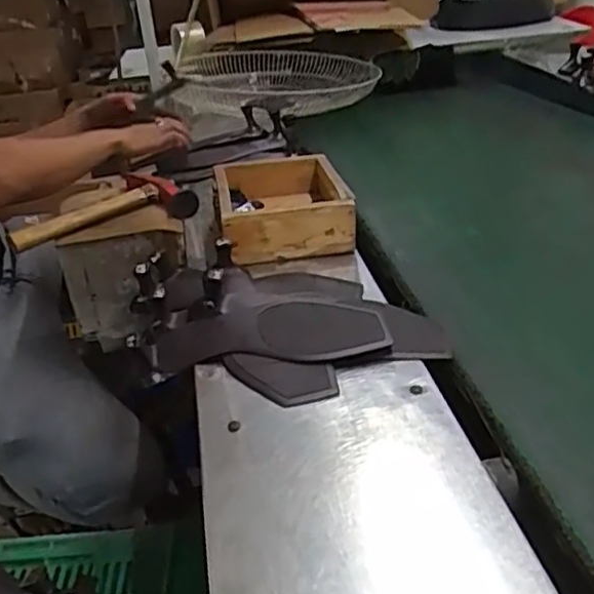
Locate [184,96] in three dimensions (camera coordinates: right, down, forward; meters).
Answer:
(-0.219, -0.389, 1.315)

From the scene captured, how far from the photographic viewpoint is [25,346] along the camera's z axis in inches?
35.79

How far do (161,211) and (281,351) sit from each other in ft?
1.051

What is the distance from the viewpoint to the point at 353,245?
78.7cm

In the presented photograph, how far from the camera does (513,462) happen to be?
1.660ft

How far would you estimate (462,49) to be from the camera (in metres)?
1.722

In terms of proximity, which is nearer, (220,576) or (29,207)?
(220,576)

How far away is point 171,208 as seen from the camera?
82.7 cm

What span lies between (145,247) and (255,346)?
27.8cm

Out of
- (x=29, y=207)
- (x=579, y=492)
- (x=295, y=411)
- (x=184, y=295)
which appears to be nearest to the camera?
(x=579, y=492)

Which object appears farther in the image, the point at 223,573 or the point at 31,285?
the point at 31,285

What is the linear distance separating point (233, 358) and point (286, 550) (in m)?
0.212

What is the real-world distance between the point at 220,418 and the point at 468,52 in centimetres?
147.8

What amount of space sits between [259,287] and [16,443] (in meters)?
0.371

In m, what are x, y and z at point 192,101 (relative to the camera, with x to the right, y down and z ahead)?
(-0.206, -0.386, 1.334)

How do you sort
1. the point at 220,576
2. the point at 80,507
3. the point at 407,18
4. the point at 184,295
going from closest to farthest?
the point at 220,576 → the point at 184,295 → the point at 80,507 → the point at 407,18

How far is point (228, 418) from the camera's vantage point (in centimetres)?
54.2

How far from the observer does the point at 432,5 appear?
201.7 cm

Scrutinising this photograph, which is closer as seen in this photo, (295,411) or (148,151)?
(295,411)

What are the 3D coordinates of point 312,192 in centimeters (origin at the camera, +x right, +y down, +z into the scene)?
(2.1, -14.2, 92.0)

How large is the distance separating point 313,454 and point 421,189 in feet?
2.032

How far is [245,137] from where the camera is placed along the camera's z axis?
115.6 centimetres

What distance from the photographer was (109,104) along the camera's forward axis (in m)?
1.090
